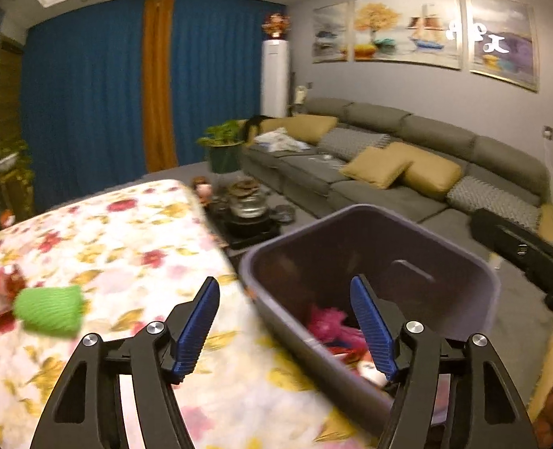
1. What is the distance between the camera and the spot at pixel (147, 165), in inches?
Approximately 103.9in.
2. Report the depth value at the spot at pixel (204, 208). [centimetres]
Approximately 111.4cm.
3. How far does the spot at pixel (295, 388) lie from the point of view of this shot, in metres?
Approximately 0.162m.
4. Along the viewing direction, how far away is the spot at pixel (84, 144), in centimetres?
Approximately 205.0cm.
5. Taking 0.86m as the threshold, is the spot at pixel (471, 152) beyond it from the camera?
Yep.
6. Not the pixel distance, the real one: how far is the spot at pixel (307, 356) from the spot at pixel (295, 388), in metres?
Approximately 0.035m.
